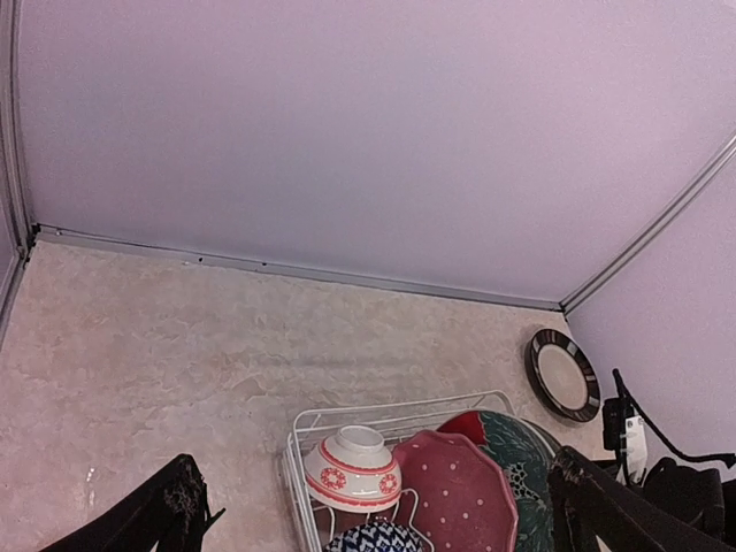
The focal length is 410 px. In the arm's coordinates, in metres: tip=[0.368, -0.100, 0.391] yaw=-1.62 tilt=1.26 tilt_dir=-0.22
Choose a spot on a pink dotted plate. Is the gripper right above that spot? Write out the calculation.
Pink dotted plate: pixel (466, 512)
Where the gripper would land: (213, 550)
Gap right in the picture ≈ 0.231 m
Gap up in the picture ≈ 0.045 m
Picture right, in the arm's axes = (cos(yaw), sin(yaw)) = (cos(-1.62), sin(-1.62)) = (-0.049, -0.999)
Picture up, in the arm's axes = (-sin(yaw), cos(yaw)) = (0.999, -0.049)
Move = gap right * picture right + gap up * picture up = 0.231 * (-0.049, -0.999) + 0.045 * (0.999, -0.049) = (0.034, -0.233) m
New position = tip + move = (0.368, -0.100) + (0.034, -0.233) = (0.402, -0.333) m
Length of the move = sqrt(0.034^2 + (-0.233)^2) = 0.235 m
Lined up (within 0.02 m)? 0.235 >= 0.02, so no
